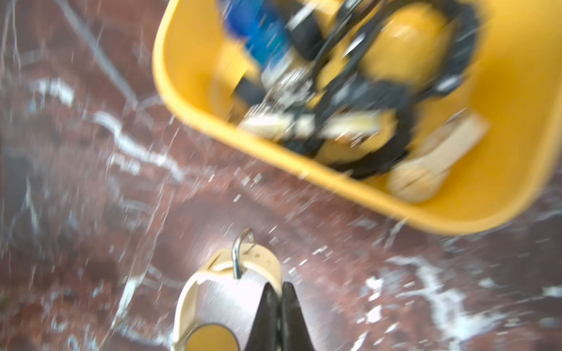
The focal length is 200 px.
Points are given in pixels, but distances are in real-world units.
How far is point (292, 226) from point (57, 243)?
23.5 cm

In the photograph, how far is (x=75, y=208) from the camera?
20.2 cm

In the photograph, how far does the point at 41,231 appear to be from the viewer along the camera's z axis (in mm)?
203

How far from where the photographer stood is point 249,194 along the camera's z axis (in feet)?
0.63

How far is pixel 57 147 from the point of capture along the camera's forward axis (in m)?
0.21

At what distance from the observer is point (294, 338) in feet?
0.21

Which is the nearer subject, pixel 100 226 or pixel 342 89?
pixel 342 89

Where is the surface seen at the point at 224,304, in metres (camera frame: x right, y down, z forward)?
(-0.051, 0.109, 0.186)

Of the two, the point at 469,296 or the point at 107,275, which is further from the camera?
the point at 107,275

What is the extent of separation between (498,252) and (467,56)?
0.494 ft

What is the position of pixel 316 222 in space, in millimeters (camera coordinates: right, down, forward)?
(32, 40, 186)

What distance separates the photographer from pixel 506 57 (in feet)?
0.50

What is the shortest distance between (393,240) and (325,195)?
0.07m

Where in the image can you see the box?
(188,86)

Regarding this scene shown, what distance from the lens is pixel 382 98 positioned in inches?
4.97

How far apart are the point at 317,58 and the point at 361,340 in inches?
8.73

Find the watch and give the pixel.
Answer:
[266,264]

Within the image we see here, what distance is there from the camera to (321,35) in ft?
0.55

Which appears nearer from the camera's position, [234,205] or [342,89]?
[342,89]
